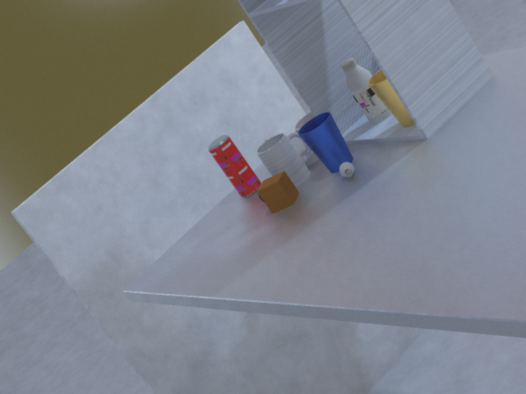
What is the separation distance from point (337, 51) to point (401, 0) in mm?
326

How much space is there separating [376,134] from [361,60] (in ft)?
0.717

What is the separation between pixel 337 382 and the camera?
2.906 metres

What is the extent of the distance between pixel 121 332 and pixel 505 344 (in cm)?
94.7

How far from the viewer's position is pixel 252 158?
280.0cm

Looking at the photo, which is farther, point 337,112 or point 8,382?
point 8,382

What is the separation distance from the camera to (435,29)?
2.047m

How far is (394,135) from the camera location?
2.133 meters

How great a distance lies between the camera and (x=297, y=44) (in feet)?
7.460

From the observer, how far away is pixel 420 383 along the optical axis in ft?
9.339

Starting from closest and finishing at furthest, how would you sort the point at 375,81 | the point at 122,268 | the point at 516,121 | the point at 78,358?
1. the point at 516,121
2. the point at 375,81
3. the point at 122,268
4. the point at 78,358

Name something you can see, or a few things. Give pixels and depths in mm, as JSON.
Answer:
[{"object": "can", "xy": [234, 166], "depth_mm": 2344}, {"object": "mug", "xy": [284, 158], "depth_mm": 2223}]

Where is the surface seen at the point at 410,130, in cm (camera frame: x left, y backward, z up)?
(-27.8, -210.7, 12.6)

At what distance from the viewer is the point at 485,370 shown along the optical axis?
8.940 ft

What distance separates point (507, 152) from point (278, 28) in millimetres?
648

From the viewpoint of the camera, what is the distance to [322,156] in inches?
85.15

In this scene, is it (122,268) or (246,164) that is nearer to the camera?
(246,164)

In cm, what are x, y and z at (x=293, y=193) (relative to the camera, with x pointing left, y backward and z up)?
(-6.0, -218.4, 0.7)
